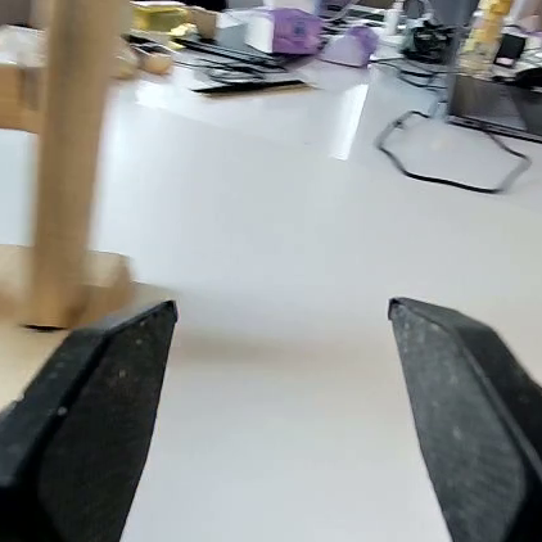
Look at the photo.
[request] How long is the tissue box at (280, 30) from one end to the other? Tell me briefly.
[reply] It comes to about 14 cm.
